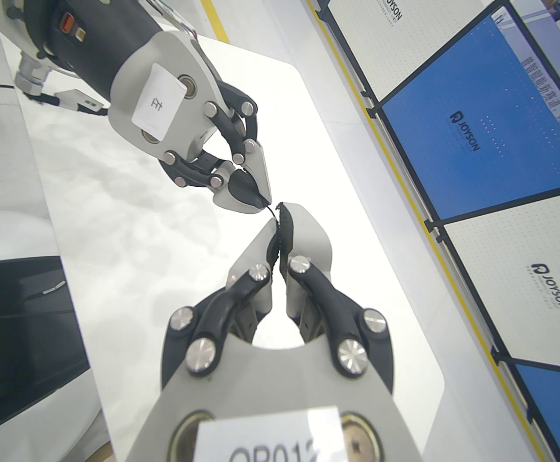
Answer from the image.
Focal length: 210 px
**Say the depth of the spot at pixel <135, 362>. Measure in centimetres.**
21.8 cm

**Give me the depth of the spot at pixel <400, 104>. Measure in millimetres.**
1989 mm

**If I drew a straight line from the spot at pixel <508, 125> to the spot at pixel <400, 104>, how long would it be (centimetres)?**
84.6 cm

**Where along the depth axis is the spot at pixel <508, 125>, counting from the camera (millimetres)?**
1480 mm

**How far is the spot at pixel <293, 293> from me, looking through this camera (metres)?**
0.091 m

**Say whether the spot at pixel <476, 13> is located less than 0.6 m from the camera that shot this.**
No

